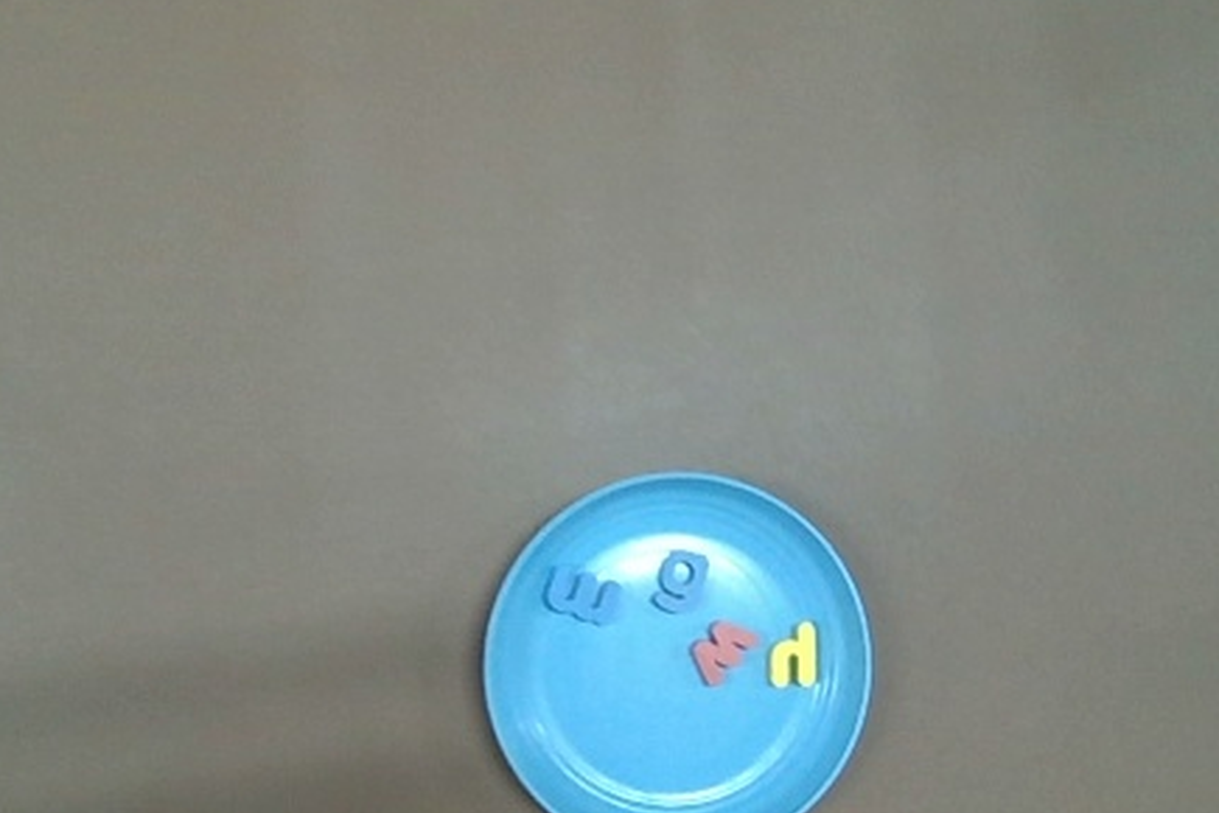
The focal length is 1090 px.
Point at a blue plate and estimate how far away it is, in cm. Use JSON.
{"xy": [679, 632], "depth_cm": 57.4}
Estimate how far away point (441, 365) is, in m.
0.57
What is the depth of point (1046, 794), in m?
0.58
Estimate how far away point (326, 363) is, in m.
0.57
